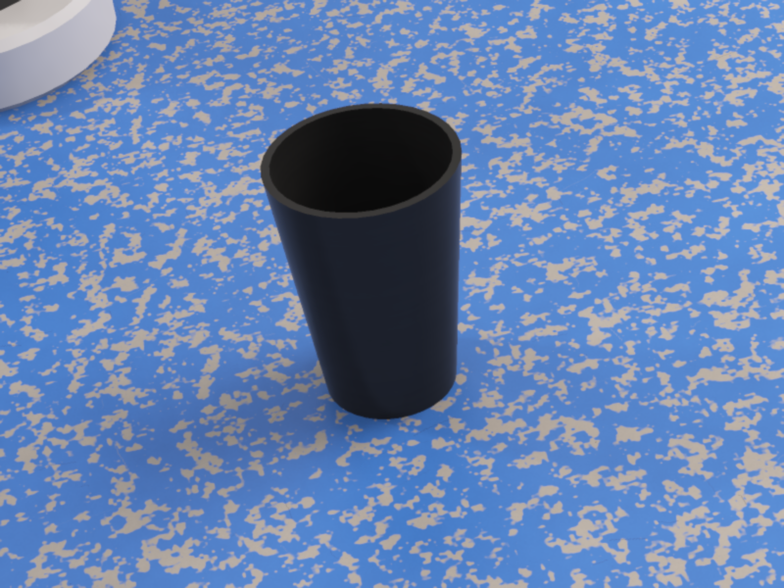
I want to know how far the cup at (375, 259) is from the spot at (584, 196). [cm] ~17.1 centimeters.
Between the spot at (472, 179) and the spot at (312, 261), which is at greater depth? The spot at (472, 179).
Which is closer to where the photo was taken from, the spot at (372, 288) or the spot at (188, 60)? The spot at (372, 288).
How far does the spot at (372, 288) sit from the spot at (363, 388)? [cm] ~5.0 centimeters.
Which is at a greater distance from the camera, the cup at (375, 259) or the spot at (584, 196)? The spot at (584, 196).
Work out how far the spot at (363, 388) is from the camera's viewpoint. [cm] ~70.5 centimeters.
How far back from the lens is the spot at (168, 502)? [cm] ~69.3 centimeters.
